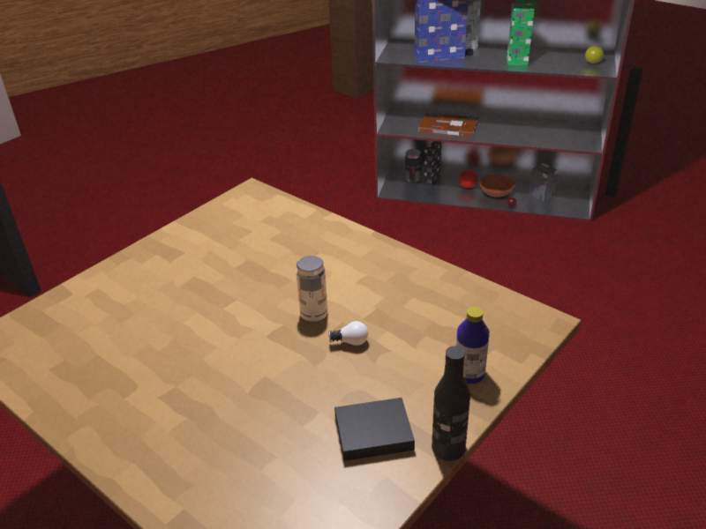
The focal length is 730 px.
### How much more remote from the camera is the bulb at <350, 333> than point <451, 429>, in m? Answer in a sentence.
Taking point <451, 429> as the reference, the bulb at <350, 333> is farther away by 0.26 meters.

### Find which of point <538, 281> and the box at <373, 428> lies farther from the camera. Answer in a sentence.
Comparing point <538, 281> with the box at <373, 428>, the object at greater depth is point <538, 281>.

### Does point <635, 340> lie farther from the camera than point <449, 409>?
yes

### How far is the bottle at <474, 345> from me, looking through this camera, in m? Answer in a sentence.
In this image, the depth of the bottle at <474, 345> is roughly 1.35 meters.

### For this image, is point <483, 244> less than 7 meters away from the camera?
yes

